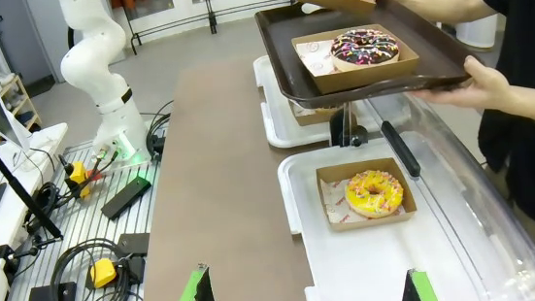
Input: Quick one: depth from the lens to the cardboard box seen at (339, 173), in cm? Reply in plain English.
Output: The range from the camera to the cardboard box seen at (339, 173) is 62.2 cm.
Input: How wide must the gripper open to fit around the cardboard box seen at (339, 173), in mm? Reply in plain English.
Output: Edge to edge, the cardboard box seen at (339, 173) spans 148 mm.
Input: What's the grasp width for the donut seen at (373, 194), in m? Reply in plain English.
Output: The donut seen at (373, 194) has a width of 0.094 m.
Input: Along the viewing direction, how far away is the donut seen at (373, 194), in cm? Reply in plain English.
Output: The distance between the lens and the donut seen at (373, 194) is 56.4 cm.
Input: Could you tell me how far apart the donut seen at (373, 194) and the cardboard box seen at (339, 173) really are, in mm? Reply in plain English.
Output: The direct distance between the donut seen at (373, 194) and the cardboard box seen at (339, 173) works out to 83 mm.
